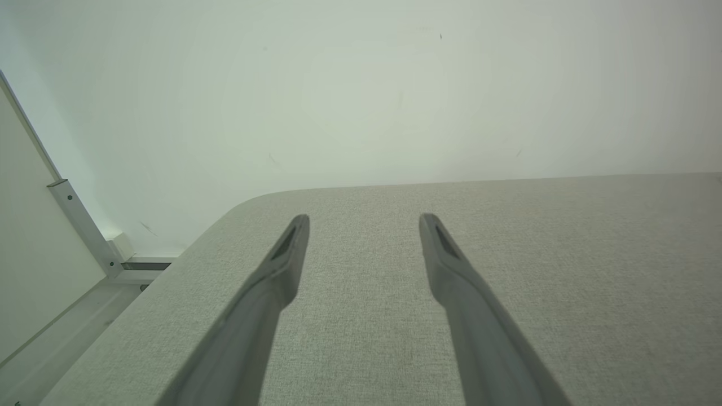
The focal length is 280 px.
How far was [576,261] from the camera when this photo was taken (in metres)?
0.278

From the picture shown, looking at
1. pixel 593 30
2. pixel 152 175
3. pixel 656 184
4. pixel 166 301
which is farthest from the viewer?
pixel 152 175

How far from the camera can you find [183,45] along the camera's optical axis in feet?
1.965

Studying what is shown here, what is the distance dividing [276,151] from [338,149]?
0.156m

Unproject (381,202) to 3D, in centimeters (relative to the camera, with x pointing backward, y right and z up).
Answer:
(-43.8, 3.2, 2.0)

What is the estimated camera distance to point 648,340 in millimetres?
203

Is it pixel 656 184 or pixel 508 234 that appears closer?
pixel 508 234

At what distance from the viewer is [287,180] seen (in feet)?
2.366

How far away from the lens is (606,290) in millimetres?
244

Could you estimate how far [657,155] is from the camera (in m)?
0.600

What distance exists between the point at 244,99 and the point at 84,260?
0.717m

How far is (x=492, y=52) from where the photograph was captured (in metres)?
0.546

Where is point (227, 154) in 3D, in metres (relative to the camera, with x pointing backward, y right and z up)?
(-0.707, -0.345, 0.155)

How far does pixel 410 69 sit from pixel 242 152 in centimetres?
44.8

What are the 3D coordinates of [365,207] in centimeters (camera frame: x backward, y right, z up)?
(-42.9, 0.7, 1.1)

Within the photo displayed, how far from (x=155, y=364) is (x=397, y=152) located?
1.887 feet

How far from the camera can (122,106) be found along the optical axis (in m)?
0.678

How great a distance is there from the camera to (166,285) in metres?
0.342

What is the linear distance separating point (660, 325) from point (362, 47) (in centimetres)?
61.2

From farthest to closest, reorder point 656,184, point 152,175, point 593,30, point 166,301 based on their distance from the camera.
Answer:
1. point 152,175
2. point 593,30
3. point 656,184
4. point 166,301

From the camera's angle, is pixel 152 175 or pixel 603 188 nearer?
pixel 603 188

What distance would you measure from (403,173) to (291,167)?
0.281 metres
